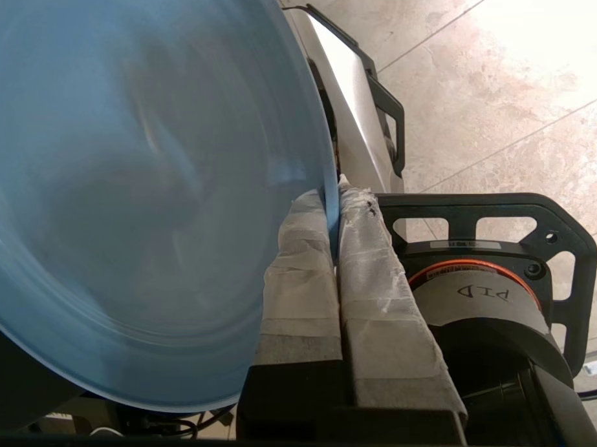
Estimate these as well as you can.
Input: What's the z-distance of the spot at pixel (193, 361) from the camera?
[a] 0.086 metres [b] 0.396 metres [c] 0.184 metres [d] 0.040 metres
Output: c
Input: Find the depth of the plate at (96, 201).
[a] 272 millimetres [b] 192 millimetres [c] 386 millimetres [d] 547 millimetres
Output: b
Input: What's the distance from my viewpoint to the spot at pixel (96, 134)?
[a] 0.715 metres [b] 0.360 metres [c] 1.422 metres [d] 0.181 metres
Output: d
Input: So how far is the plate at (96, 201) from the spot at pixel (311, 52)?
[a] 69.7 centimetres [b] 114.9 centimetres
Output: a
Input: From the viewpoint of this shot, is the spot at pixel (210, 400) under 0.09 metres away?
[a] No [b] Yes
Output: a
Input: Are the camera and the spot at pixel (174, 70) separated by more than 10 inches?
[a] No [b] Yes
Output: a
